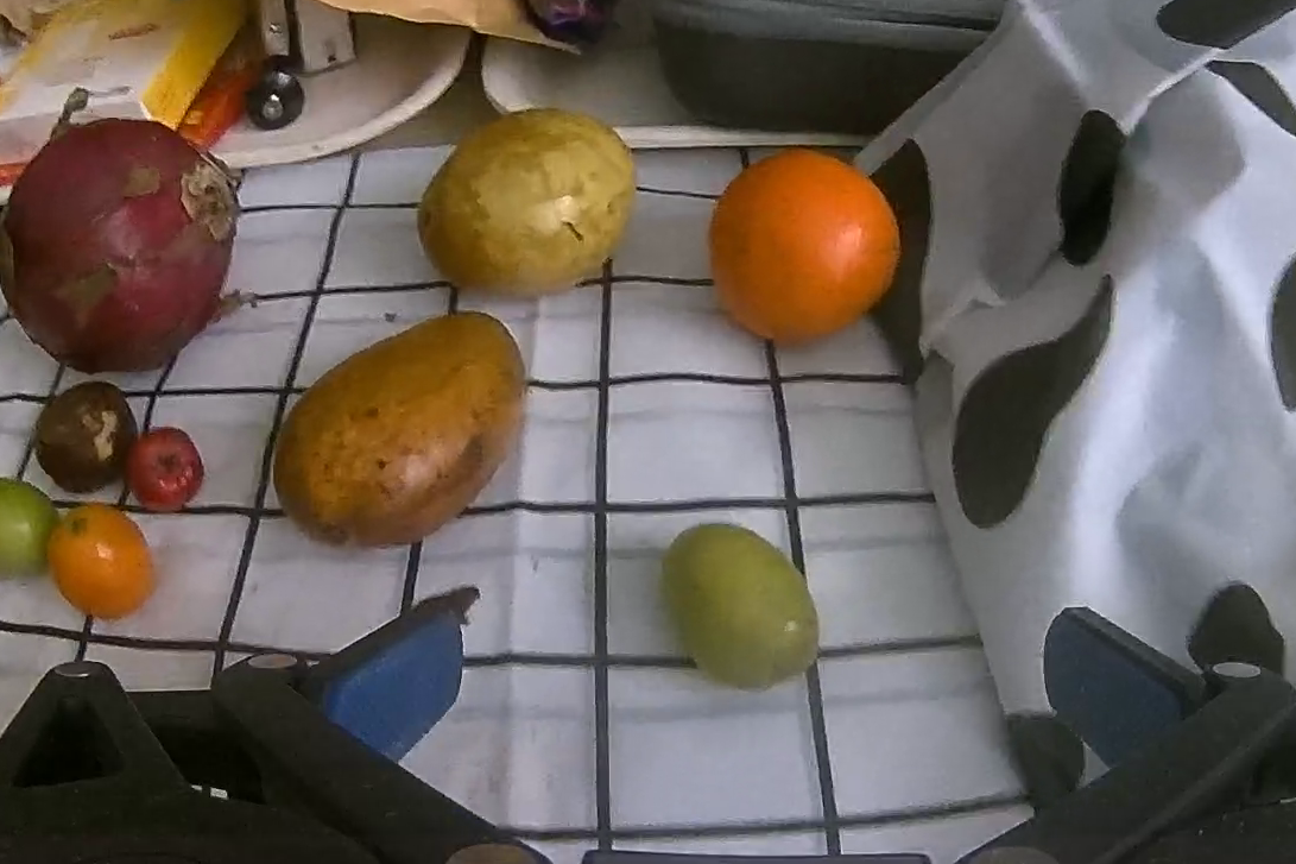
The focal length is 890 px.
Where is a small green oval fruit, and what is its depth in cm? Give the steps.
Pixel: (738, 598)
Edge pixels: (705, 525), (776, 682)
Span in the image = √((776 - 705)² + (682 - 525)²) = 172 px
Real span ≈ 3.6 cm
Distance from the camera = focal length × real span / span in the image = 890 × 3.6 / 172 = 18.6 cm
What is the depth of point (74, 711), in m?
0.07
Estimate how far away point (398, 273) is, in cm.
25.8
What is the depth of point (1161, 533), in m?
0.18
